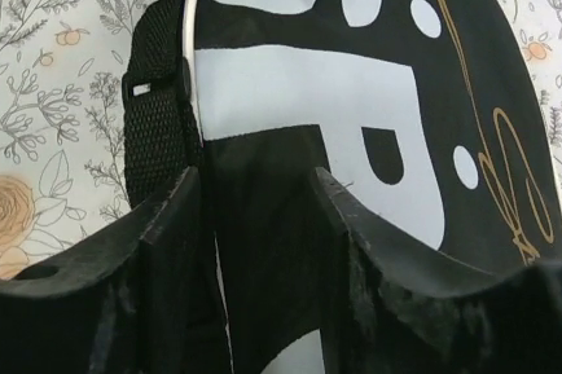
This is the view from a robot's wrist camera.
How far laterally do the gripper fingers have to travel to be aligned with the black strap @ (162,143)? (in inches) A rough figure will do. Digits only. Positive means right.
-1
So how far away from us is the black strap @ (162,143) in this picture? (in inches) A rough figure will do. Digits only.
6
